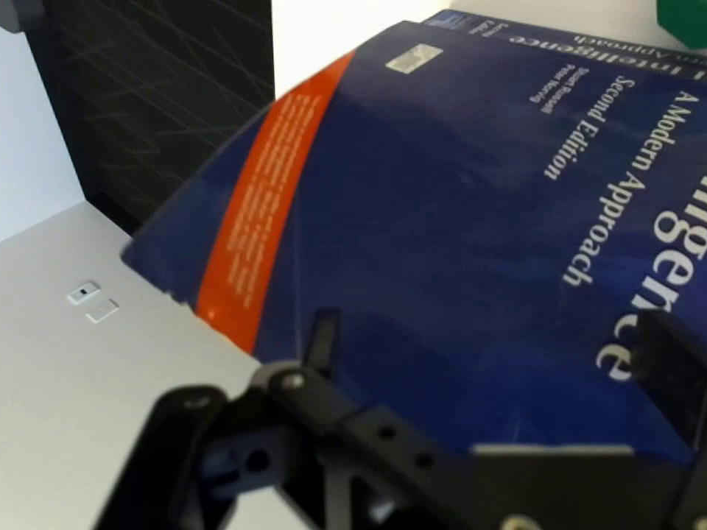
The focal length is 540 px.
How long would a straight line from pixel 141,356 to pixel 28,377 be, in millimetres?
Just about 438 millimetres.

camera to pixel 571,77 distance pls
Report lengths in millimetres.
The depth is 220 millimetres.

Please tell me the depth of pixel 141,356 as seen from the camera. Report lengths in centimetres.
I'd say 243.1 centimetres.

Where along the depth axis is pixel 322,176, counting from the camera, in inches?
Its depth is about 8.2 inches.

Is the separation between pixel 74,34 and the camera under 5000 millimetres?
Yep.

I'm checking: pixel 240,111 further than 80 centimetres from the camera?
Yep.

